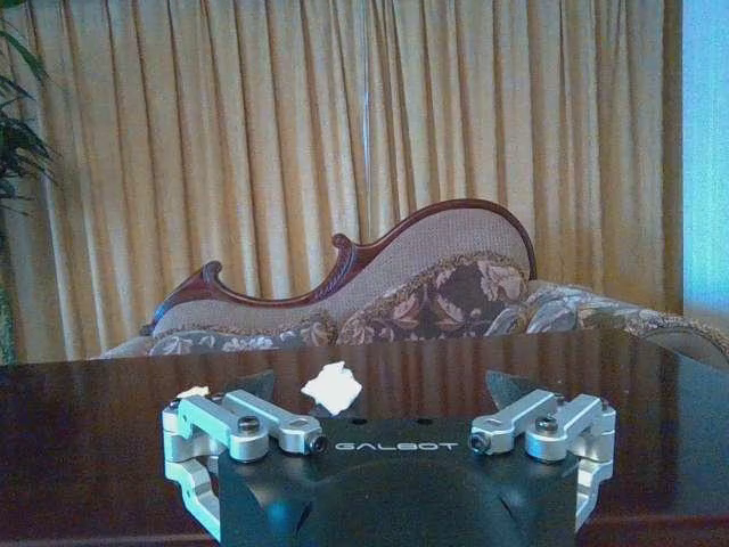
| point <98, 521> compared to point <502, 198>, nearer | Point <98, 521>. |
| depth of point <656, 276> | 8 feet. |
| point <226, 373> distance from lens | 2 feet. |
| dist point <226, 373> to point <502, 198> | 7 feet. |
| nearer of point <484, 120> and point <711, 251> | Point <711, 251>. |
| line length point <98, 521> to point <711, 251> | 7 feet. |
